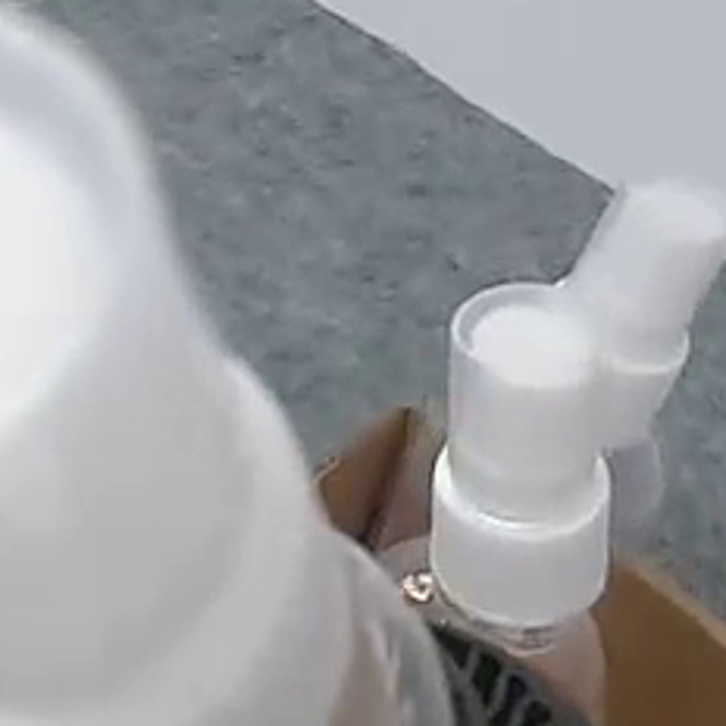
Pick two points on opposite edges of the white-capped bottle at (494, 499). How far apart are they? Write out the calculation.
Real span ≈ 2.5 cm
Edge pixels: (432, 497), (607, 503)
Apparent span = √((607 - 432)² + (503 - 497)²) = 175 px
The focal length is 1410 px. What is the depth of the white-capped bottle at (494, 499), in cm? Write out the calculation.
Distance = focal length × real span / apparent span = 1410 × 2.5 / 175 = 20.1 cm
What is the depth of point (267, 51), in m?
0.541
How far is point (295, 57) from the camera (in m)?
0.544
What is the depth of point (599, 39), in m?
0.518
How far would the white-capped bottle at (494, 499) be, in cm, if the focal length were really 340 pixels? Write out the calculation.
Distance = focal length × real span / apparent span = 340 × 2.5 / 175 = 4.9 cm
